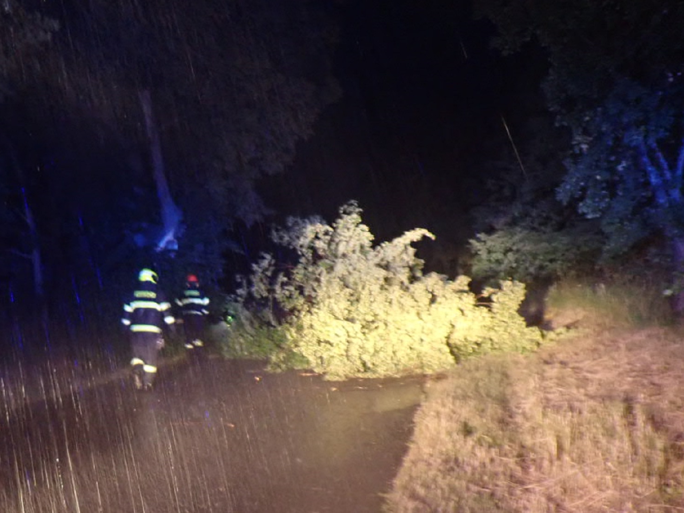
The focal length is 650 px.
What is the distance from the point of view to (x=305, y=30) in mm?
14401

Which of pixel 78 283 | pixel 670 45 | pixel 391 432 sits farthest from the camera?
pixel 78 283

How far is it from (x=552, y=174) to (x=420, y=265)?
5.19 m

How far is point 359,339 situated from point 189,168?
9.38 metres

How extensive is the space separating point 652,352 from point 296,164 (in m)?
12.2

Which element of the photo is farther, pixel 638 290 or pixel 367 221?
pixel 367 221

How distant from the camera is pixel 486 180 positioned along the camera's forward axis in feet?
49.5

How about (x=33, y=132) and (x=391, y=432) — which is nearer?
(x=391, y=432)

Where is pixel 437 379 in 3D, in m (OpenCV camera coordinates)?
(1.20, 1.54, 8.17)

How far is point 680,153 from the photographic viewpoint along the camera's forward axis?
9138 mm

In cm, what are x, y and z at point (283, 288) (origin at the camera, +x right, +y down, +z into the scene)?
(-88, 48, 982)

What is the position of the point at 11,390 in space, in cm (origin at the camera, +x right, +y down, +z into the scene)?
(-553, 225, 1097)

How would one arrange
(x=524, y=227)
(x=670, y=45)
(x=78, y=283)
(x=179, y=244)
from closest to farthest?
(x=670, y=45) < (x=524, y=227) < (x=179, y=244) < (x=78, y=283)

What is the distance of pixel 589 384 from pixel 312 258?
4471mm

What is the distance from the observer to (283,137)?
592 inches

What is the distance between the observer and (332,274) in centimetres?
919

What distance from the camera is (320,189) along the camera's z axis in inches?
716

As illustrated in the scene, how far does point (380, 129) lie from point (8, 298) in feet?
47.1

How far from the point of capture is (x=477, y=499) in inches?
191

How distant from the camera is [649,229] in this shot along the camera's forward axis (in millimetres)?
9027

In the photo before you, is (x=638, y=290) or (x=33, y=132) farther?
(x=33, y=132)

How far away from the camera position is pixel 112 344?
47.8 ft

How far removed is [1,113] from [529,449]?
48.3 feet
